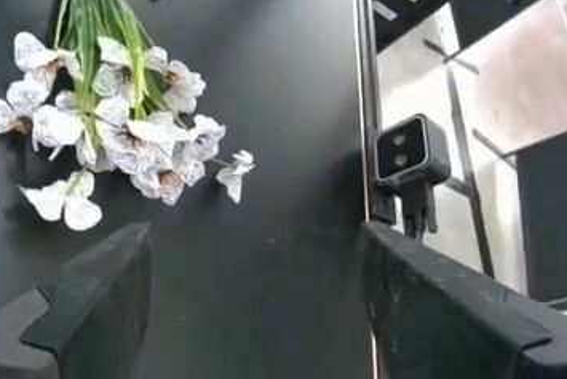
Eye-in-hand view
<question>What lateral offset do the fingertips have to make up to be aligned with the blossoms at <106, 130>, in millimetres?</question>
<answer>63 millimetres to the left</answer>
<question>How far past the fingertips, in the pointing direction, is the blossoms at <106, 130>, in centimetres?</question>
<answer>approximately 14.3 centimetres</answer>
